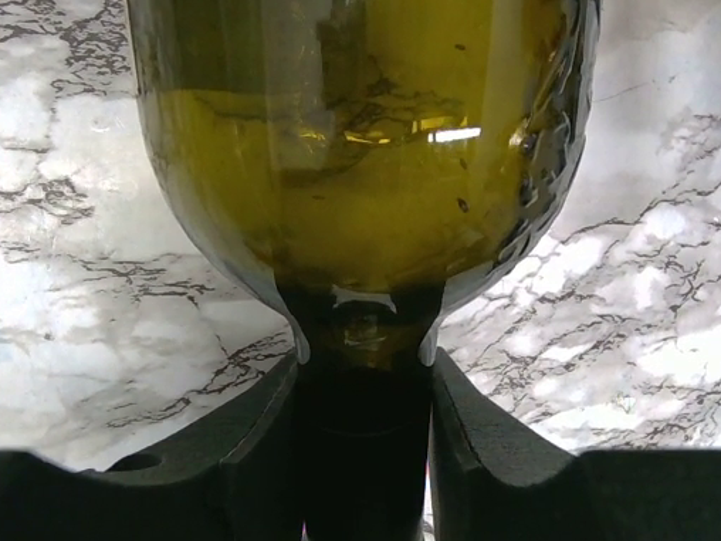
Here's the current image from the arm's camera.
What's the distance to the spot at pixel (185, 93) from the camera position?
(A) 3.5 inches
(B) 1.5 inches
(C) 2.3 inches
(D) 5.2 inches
(A)
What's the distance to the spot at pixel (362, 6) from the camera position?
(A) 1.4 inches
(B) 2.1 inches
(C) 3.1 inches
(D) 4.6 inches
(C)
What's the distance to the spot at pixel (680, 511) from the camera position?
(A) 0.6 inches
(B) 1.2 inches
(B)
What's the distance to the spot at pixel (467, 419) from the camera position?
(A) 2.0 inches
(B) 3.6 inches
(B)
